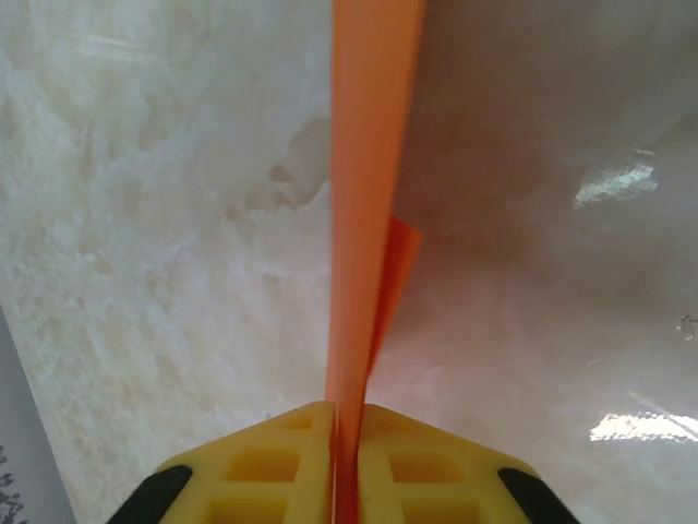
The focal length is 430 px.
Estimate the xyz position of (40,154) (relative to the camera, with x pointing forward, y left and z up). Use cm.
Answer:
(32.1, 22.7, 8.4)

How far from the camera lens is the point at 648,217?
0.335ft

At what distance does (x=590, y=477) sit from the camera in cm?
12.5

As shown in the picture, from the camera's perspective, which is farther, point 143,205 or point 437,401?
point 143,205

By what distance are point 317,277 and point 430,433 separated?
0.105m

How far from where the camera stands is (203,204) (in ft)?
0.685

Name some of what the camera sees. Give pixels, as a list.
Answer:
- paper [369,164]

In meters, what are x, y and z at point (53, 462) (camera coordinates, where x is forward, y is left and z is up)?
(0.533, 0.362, -0.247)

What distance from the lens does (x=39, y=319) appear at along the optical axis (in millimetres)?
422

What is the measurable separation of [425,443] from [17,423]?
24.90 inches

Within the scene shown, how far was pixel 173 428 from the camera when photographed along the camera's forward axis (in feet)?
0.949

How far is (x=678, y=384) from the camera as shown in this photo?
106mm

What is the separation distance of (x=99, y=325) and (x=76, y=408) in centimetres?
14.7

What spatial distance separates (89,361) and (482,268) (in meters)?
0.353

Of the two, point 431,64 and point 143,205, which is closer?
point 431,64

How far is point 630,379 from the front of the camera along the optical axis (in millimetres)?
112

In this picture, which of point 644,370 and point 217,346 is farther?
point 217,346

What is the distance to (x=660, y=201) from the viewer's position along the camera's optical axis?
10.0cm
